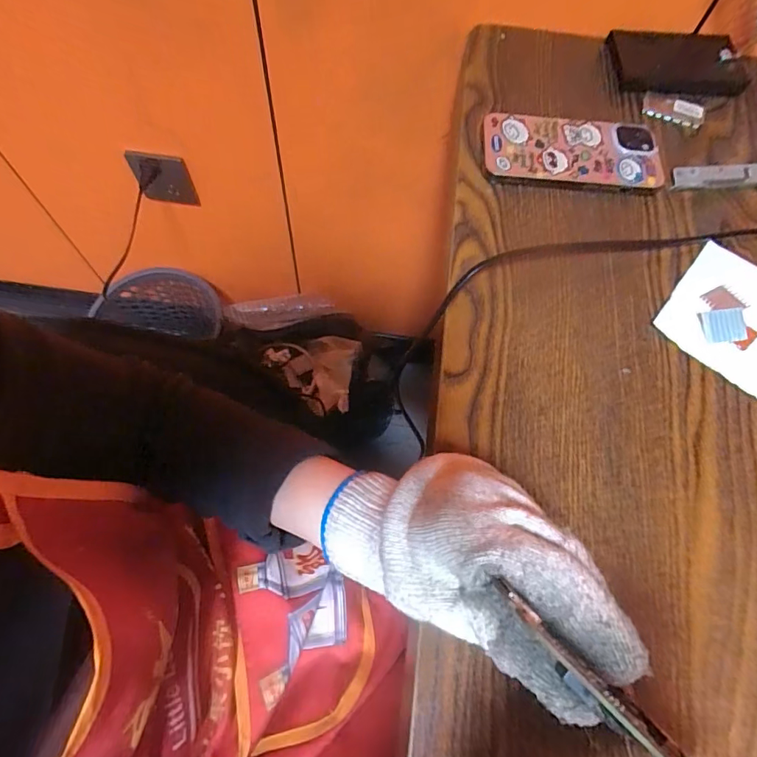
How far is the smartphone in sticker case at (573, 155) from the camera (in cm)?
36.5
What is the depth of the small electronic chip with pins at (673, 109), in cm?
39.2
